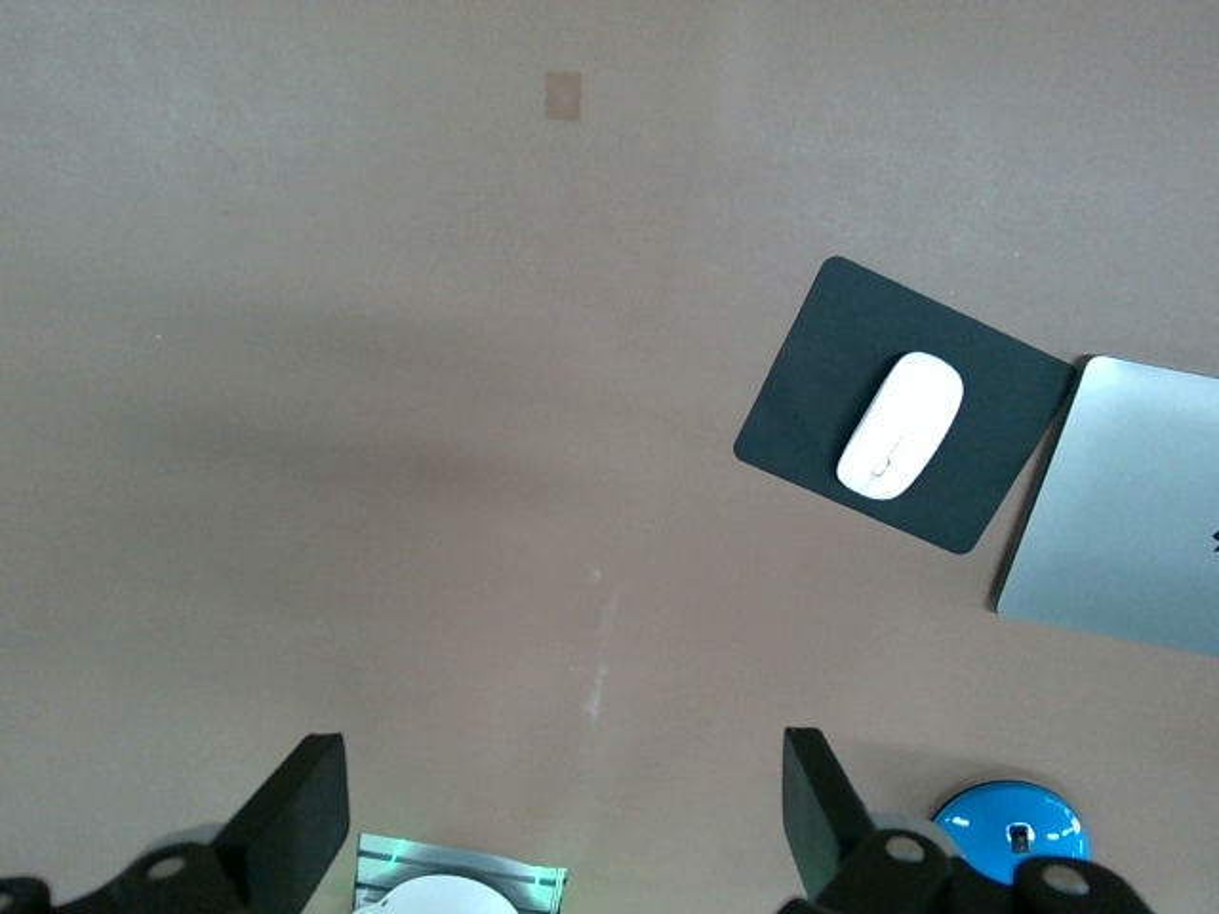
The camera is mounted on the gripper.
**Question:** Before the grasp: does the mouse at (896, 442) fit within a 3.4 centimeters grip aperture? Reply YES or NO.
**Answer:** NO

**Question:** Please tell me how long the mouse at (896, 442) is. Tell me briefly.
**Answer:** Roughly 11.3 centimeters.

